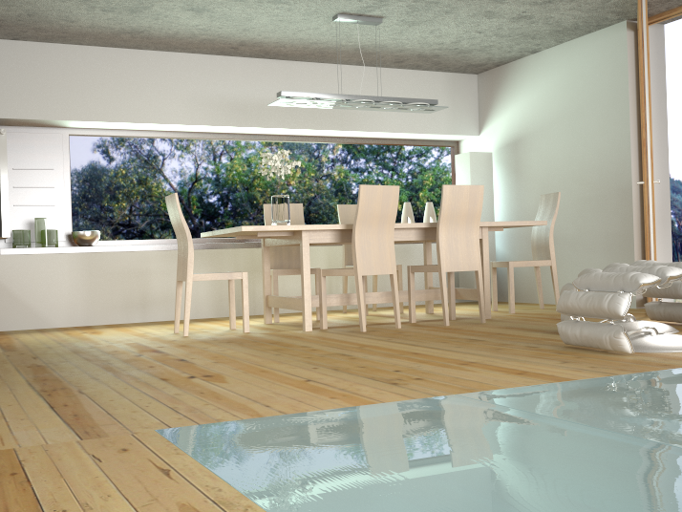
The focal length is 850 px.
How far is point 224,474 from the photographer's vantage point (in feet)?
6.74

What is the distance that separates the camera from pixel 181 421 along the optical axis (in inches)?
108

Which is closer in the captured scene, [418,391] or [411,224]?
[418,391]

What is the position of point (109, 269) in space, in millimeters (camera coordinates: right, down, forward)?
(-2042, 122, 7447)

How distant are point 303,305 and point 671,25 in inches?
724

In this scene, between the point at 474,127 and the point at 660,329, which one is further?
the point at 474,127

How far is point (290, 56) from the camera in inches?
318

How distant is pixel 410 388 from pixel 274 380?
0.65 meters

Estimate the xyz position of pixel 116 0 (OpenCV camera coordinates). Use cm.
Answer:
(-164, -186, 616)

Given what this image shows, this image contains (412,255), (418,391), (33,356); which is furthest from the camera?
(412,255)

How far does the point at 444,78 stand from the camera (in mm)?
8990

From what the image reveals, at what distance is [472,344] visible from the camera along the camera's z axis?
4815 mm

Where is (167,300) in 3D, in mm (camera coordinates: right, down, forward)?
(-1573, 403, 7666)

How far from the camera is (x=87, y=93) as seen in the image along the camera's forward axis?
7.39 m

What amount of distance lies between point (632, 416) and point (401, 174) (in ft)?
22.2

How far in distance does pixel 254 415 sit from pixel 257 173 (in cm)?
588

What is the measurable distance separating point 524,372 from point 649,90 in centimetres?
357

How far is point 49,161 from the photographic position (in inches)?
299

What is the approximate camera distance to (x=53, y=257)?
285 inches

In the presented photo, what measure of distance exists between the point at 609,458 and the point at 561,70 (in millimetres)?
6438

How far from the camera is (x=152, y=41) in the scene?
734 cm

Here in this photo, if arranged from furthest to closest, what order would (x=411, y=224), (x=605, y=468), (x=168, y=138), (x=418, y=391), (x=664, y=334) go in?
(x=168, y=138) > (x=411, y=224) > (x=664, y=334) > (x=418, y=391) > (x=605, y=468)
